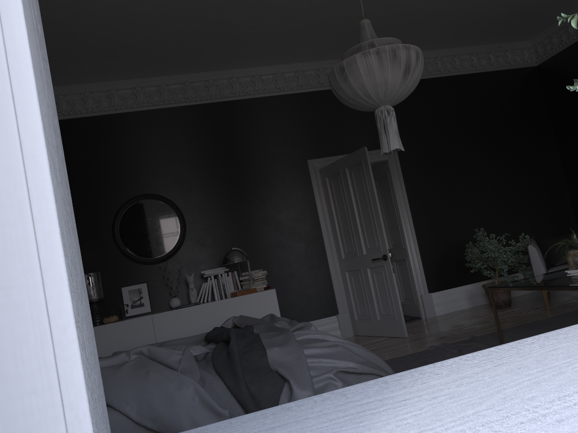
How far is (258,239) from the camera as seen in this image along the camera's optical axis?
677cm

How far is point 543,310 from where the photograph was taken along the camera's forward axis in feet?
19.6

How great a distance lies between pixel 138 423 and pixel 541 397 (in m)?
2.40

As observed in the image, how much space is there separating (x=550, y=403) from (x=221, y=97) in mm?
6735

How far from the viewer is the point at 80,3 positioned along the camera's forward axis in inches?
184

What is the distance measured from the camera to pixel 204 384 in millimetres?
2707

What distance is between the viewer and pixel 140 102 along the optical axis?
21.6 ft

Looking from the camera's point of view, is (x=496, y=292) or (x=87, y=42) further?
(x=496, y=292)

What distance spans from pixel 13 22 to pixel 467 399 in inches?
25.4

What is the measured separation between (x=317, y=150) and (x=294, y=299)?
2127 millimetres

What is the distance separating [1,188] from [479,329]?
5.82 metres

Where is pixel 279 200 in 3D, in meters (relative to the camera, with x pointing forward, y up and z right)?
(6.91, 0.35, -0.13)

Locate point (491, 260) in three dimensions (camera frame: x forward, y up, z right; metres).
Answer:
(6.94, -0.47, 2.81)

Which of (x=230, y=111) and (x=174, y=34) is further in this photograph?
(x=230, y=111)

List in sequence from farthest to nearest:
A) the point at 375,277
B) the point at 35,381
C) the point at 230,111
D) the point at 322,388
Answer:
the point at 230,111 → the point at 375,277 → the point at 322,388 → the point at 35,381

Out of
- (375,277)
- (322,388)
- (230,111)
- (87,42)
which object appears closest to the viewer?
(322,388)

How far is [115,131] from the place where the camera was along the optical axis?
6.52 meters

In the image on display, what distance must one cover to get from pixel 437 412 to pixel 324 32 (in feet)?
20.7

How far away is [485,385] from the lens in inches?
25.7

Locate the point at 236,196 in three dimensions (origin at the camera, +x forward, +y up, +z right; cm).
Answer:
(678, 41, -72)

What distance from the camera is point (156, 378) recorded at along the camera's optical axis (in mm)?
2711

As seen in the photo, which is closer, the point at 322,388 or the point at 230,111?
the point at 322,388

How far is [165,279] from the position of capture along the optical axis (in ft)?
21.1
